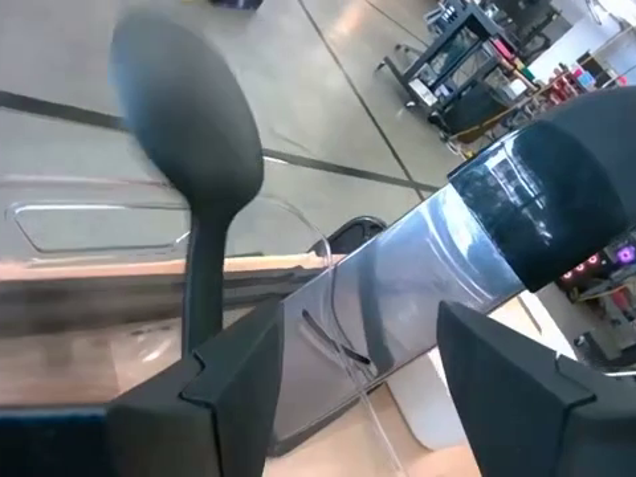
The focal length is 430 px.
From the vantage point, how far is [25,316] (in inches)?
7.61

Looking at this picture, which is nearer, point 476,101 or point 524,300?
point 524,300

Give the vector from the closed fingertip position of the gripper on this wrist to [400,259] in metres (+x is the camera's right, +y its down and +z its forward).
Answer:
(0.025, -0.011, 0.078)

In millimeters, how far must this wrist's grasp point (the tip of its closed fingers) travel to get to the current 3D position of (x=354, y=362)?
104

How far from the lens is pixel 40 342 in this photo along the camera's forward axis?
7.88 inches

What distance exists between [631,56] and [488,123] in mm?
1601

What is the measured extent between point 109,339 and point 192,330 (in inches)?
3.34

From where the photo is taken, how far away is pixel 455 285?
17.4 cm

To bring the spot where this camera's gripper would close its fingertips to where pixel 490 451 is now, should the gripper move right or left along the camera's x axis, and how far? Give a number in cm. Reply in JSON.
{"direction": "right", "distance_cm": 2.1}

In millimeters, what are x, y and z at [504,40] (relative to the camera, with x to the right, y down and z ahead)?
(1544, -1643, 3529)

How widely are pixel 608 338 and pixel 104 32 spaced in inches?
153.20

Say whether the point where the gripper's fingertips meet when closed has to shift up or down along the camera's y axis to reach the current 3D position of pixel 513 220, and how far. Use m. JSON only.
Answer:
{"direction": "up", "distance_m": 0.027}

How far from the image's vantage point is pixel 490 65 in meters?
3.773

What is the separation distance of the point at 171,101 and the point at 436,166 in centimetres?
343.1

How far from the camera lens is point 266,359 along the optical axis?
0.085 metres

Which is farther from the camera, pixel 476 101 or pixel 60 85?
pixel 476 101

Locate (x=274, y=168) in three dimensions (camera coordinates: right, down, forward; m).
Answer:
(-0.201, -0.325, 2.013)

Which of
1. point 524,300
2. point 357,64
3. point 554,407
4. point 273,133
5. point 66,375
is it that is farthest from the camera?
point 357,64

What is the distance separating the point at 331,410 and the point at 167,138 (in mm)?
154

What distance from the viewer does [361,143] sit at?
2.801 meters

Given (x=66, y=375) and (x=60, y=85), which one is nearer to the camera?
(x=66, y=375)

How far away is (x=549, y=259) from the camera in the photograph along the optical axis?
152mm

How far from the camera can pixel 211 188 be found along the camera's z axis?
0.568 ft

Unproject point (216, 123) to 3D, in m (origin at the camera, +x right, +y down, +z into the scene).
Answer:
(-0.043, -0.049, 0.183)

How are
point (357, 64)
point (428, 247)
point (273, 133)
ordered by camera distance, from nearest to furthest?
1. point (428, 247)
2. point (273, 133)
3. point (357, 64)

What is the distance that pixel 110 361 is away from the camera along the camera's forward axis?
21.6 centimetres

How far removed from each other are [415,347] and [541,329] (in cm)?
30.9
